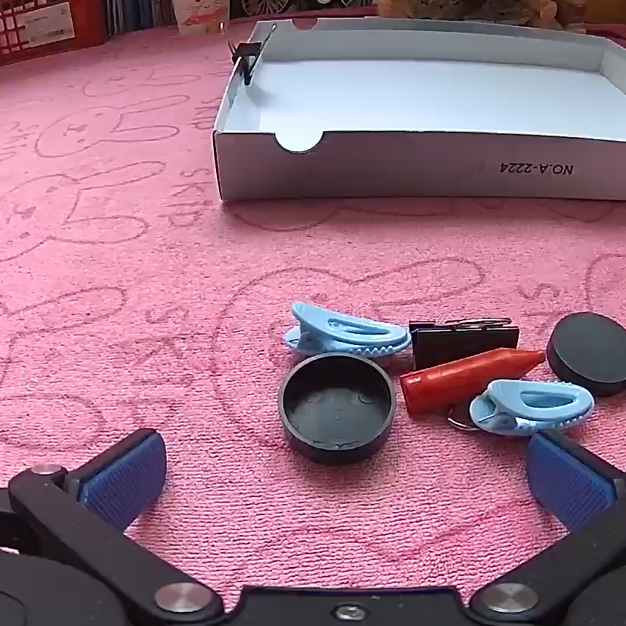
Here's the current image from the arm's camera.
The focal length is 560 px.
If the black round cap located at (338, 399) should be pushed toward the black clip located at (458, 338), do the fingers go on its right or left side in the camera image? Left
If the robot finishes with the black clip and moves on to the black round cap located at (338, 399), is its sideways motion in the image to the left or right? Left
